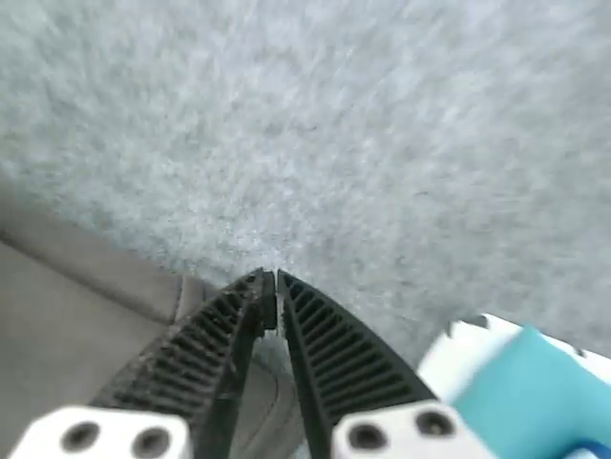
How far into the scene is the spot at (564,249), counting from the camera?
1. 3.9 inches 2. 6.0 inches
2
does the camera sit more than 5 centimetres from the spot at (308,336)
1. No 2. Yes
2
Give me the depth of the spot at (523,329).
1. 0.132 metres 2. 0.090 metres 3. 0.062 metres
1
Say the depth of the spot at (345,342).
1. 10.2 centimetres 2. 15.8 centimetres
1
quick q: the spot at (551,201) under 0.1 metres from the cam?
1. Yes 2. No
2
